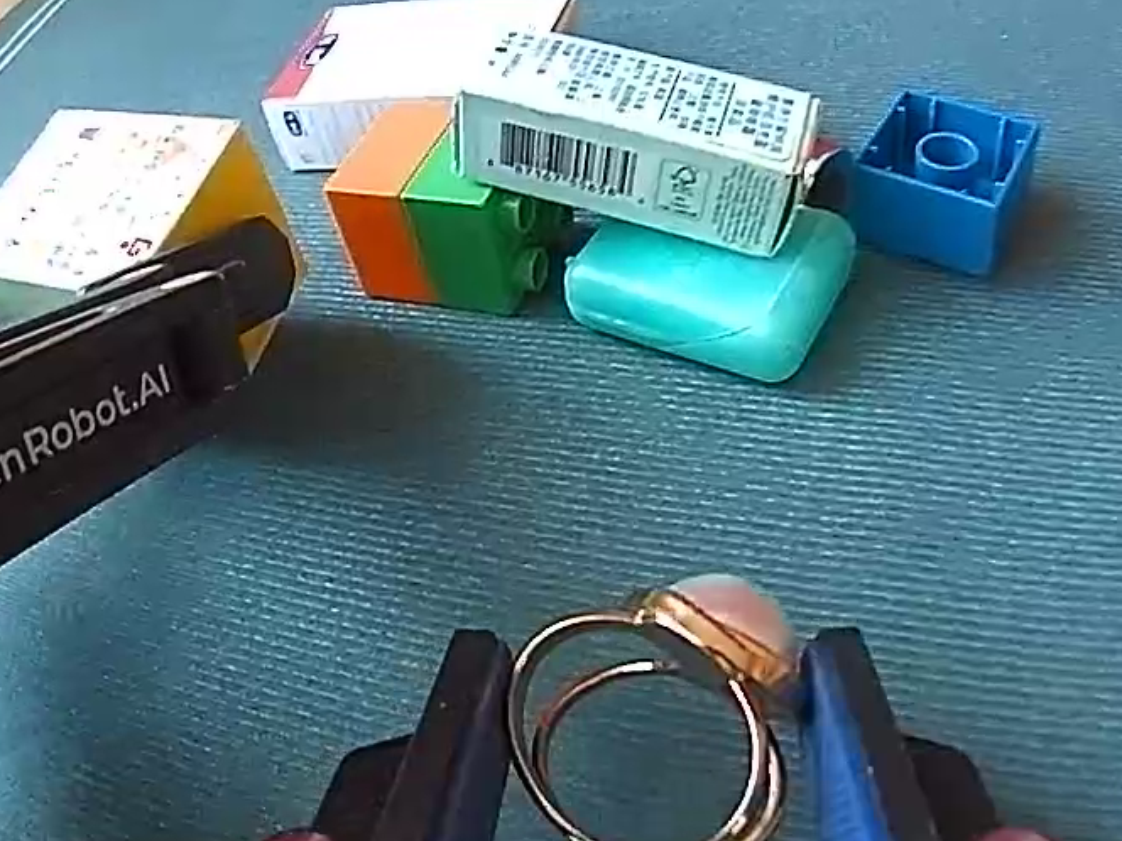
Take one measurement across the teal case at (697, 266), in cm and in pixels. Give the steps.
True span ≈ 4.8 cm
Edges: (592, 235), (833, 308)
Span in the image = √((833 - 592)² + (308 - 235)²) = 252 px
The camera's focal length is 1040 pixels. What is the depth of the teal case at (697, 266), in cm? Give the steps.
Depth = focal length × true span / span in the image = 1040 × 4.8 / 252 = 19.8 cm
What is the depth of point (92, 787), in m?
0.152
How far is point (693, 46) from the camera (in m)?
0.278
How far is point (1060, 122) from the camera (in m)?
0.236
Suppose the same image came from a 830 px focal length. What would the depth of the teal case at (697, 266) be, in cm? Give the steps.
Depth = focal length × true span / span in the image = 830 × 4.8 / 252 = 15.8 cm
